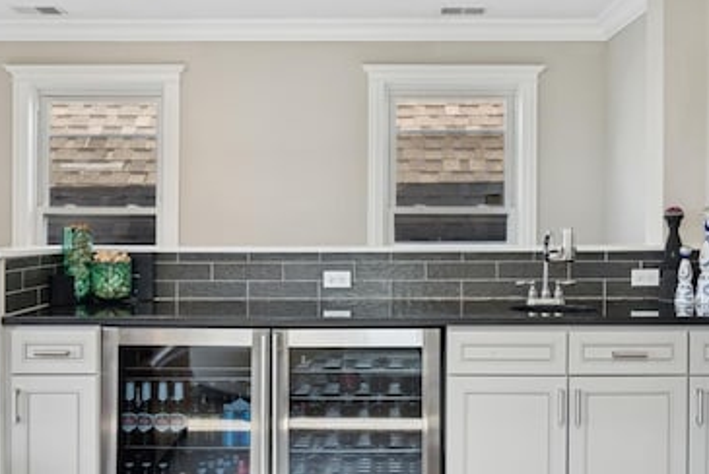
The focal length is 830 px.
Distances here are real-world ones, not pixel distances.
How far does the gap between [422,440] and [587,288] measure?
1101mm

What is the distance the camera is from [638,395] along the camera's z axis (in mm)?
3086

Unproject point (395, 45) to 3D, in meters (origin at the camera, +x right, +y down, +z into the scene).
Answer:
(0.25, -1.18, 5.13)

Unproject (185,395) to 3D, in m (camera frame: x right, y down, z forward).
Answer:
(-0.66, 0.61, 3.22)

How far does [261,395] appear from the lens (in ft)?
10.2

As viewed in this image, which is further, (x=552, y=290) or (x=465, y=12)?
(x=465, y=12)

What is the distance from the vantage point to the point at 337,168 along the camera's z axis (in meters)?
5.14

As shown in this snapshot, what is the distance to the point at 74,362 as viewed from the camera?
3110 millimetres

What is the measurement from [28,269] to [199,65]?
217 cm

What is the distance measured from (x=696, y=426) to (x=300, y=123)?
2961 mm

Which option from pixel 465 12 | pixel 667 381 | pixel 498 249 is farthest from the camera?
pixel 465 12

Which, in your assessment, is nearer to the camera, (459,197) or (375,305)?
(375,305)

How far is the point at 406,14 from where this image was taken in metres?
4.85

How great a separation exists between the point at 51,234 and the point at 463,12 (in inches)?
114

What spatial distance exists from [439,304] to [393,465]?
0.76 meters

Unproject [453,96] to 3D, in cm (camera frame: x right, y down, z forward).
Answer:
(62, -89, 525)

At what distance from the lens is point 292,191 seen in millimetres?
5142

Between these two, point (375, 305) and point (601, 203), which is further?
point (601, 203)

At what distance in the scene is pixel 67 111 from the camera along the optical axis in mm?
5236

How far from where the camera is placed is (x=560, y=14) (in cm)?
491

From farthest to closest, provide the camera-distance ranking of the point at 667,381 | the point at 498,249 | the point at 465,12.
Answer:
the point at 465,12
the point at 498,249
the point at 667,381

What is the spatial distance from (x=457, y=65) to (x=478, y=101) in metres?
0.29

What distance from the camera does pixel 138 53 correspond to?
513cm
